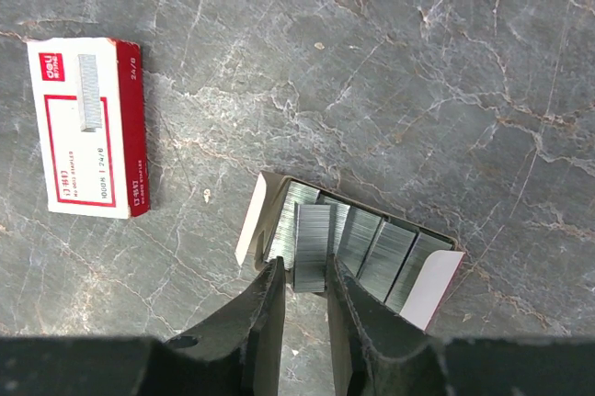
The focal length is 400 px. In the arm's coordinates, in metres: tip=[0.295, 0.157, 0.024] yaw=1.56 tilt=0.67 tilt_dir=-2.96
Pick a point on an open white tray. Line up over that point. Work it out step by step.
Open white tray: at (251, 216)
Where the gripper would land: (305, 266)
Offset right in the image ~ -0.022 m
Offset up in the image ~ 0.017 m
Image right, in the arm's axes = (cos(yaw), sin(yaw)) = (cos(1.56), sin(1.56)) = (0.011, 1.000)
Image up, in the arm's axes = (-sin(yaw), cos(yaw)) = (-1.000, 0.011)
Move = offset right * image right + offset up * image up = -0.022 * (0.011, 1.000) + 0.017 * (-1.000, 0.011) = (-0.017, -0.022) m
New position = tip + move = (0.295, 0.157) + (-0.017, -0.022) = (0.278, 0.135) m
Distance to move = sqrt((-0.017)**2 + (-0.022)**2) = 0.028 m
Already lined up (within 0.02 m)? 0.028 >= 0.02, so no
